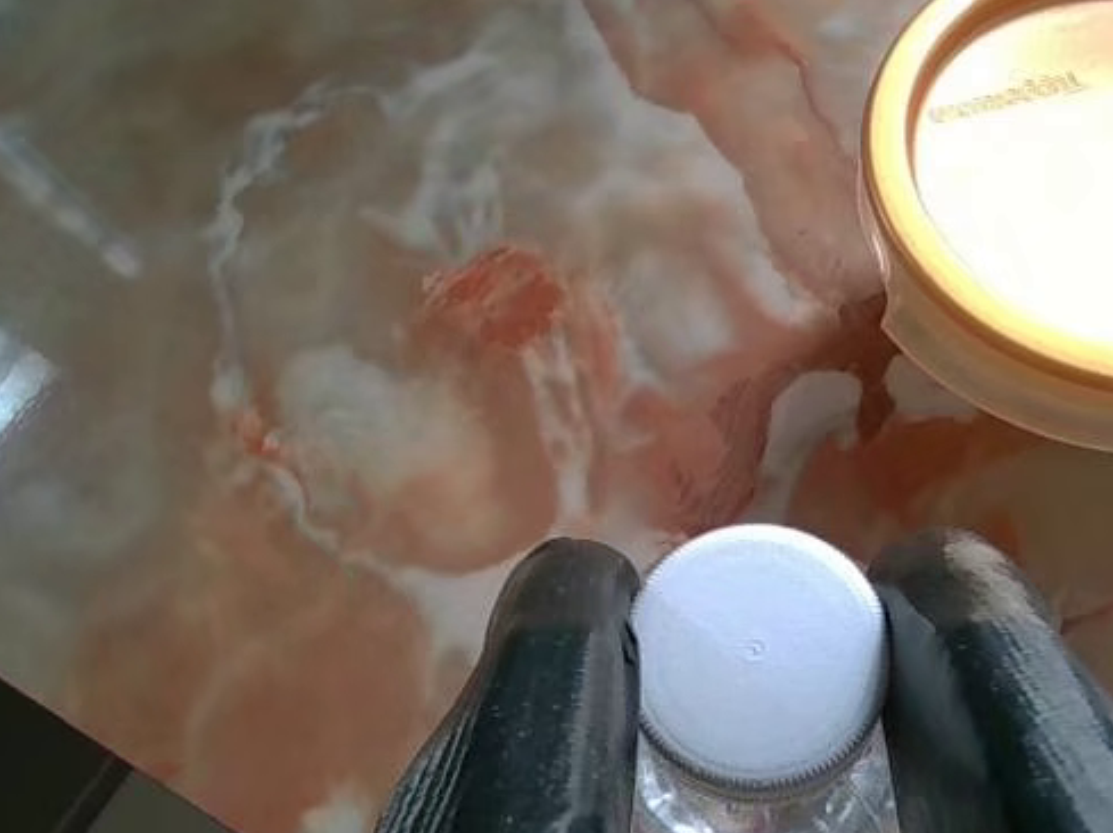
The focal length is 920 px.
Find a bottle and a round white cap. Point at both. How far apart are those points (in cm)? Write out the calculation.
Bottle: at (763, 790), depth ≈ 9.1 cm
Round white cap: at (759, 622), depth ≈ 9.4 cm
Gap in the image plane ≈ 1.6 cm
Depth gap = 9.4 - 9.1 = 0.3 cm
Straight-line distance = √(gap in the image plane² + depth gap²) = √(1.6² + 0.3²) = 1.6 cm
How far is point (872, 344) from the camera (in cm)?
26.3
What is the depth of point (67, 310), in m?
0.299
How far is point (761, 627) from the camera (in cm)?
9.4
